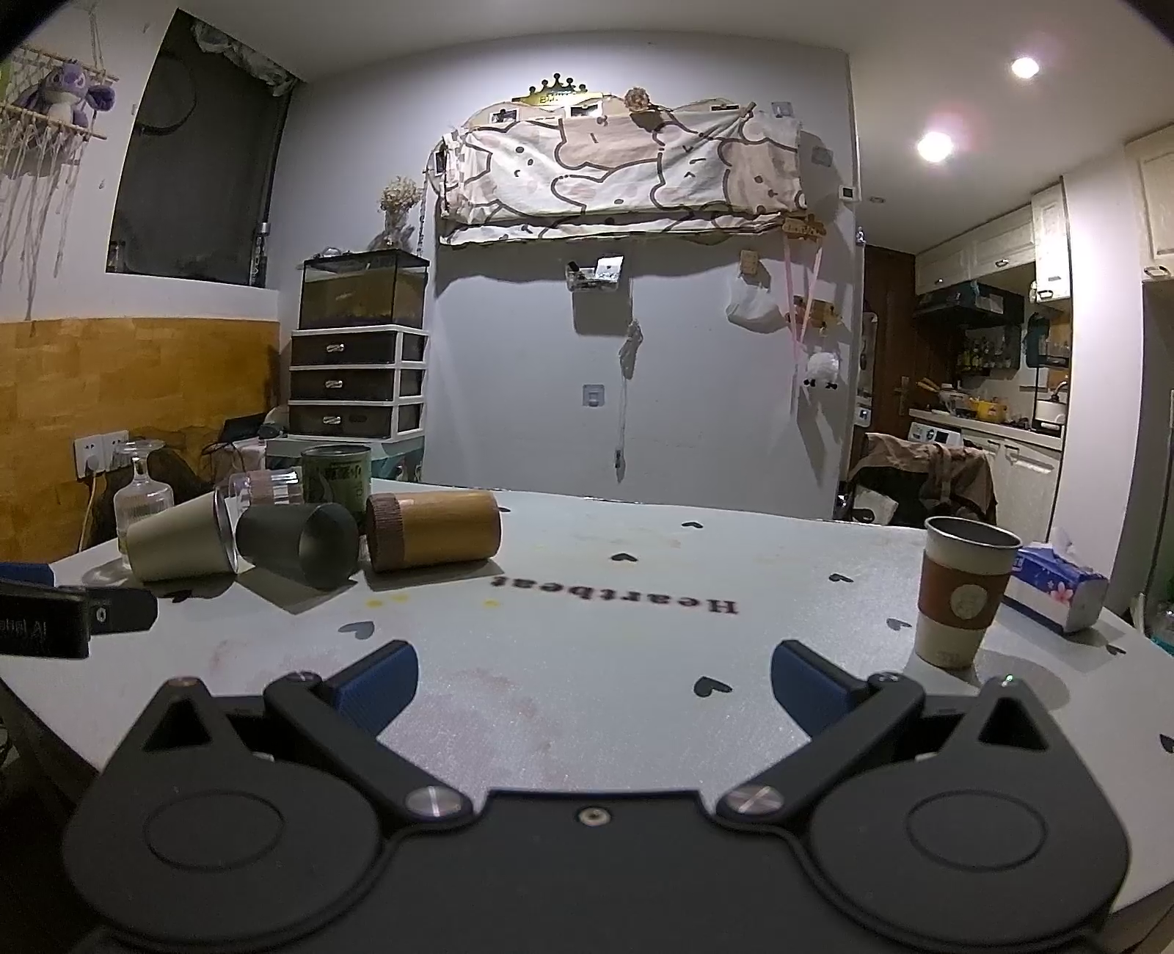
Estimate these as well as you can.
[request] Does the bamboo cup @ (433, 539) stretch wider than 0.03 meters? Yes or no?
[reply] yes
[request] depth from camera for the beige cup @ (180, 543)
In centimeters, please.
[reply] around 37.3 centimeters
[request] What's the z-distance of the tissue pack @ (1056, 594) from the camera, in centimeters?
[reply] around 37.8 centimeters
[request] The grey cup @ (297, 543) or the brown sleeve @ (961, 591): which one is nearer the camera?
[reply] the brown sleeve
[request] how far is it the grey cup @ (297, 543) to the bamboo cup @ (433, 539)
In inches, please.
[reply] around 5.0 inches
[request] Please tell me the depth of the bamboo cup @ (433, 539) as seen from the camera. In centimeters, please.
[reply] around 47.3 centimeters
